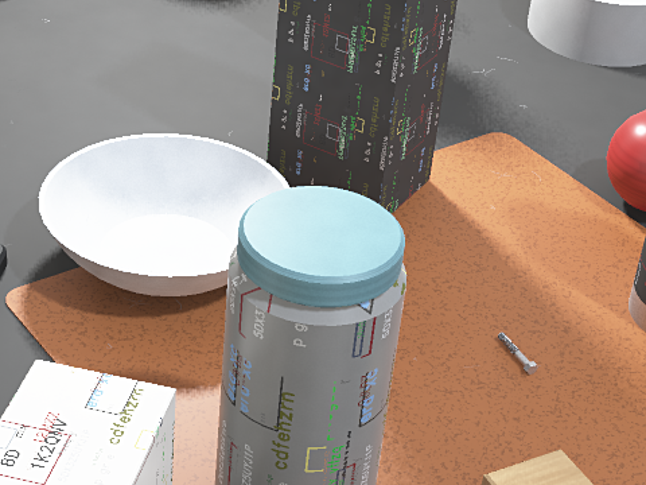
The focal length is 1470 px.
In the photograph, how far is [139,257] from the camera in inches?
31.43

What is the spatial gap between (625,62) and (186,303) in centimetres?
42.2

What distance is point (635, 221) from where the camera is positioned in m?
0.88

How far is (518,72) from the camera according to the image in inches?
40.29

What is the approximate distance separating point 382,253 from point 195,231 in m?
0.27

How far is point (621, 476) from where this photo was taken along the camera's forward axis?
697 mm

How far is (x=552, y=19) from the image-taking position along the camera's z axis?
41.11 inches

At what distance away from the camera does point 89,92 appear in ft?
3.11

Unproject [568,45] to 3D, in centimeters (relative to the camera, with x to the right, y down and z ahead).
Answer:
(17.4, -13.9, 104.3)

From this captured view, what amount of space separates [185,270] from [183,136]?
88 mm

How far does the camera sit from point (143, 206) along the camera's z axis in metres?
0.83

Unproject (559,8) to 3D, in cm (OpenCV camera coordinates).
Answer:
(16.6, -16.4, 103.6)

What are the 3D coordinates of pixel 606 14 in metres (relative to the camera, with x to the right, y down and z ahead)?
(0.196, -0.158, 1.020)

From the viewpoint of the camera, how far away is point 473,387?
74.1cm

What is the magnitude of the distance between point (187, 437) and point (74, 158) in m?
0.20

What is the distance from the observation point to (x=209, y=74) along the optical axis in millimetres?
981
